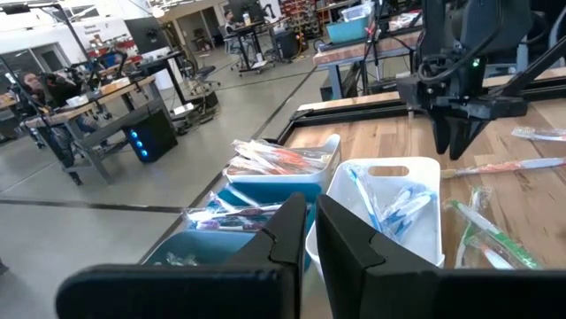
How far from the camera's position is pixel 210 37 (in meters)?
6.057

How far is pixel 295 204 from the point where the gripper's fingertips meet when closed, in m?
0.017

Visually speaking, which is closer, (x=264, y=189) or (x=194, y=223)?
(x=194, y=223)

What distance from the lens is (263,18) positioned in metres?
5.486

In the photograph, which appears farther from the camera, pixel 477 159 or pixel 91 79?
pixel 91 79

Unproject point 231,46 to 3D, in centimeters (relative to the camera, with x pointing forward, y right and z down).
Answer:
(582.2, -109.2, -234.3)

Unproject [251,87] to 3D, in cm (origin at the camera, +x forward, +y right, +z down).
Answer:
(525.9, -60.9, -136.1)

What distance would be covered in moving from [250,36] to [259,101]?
2.198m

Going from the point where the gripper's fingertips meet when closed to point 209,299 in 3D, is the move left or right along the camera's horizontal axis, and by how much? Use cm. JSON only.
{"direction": "left", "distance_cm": 1.9}

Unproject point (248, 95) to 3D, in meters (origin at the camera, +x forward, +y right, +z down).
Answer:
(4.880, -0.611, -1.127)

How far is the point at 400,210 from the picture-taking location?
1.248 ft

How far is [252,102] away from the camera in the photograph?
4467mm

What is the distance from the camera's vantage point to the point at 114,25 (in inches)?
185.57

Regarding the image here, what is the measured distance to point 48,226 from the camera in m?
2.707

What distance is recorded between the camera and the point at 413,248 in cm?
35.7

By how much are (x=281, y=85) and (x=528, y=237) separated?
4752mm

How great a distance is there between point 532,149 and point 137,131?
3.455m

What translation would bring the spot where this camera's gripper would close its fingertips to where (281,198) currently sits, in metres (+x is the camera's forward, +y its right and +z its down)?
(0.366, -0.015, 0.043)

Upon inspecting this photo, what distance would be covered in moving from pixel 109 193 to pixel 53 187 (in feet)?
3.981

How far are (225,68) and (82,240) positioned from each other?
4.740 metres

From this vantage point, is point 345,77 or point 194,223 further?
point 345,77

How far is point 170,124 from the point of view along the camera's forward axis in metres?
3.598

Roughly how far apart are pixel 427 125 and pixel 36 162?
5549mm

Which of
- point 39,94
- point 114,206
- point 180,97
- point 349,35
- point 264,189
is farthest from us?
point 180,97

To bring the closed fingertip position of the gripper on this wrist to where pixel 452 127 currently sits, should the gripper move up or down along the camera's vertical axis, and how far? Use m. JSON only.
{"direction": "up", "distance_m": 0.068}

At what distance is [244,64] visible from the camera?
19.805 ft

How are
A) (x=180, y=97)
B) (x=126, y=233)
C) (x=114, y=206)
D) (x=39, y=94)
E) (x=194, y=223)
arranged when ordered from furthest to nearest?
(x=180, y=97) > (x=39, y=94) > (x=114, y=206) > (x=126, y=233) > (x=194, y=223)
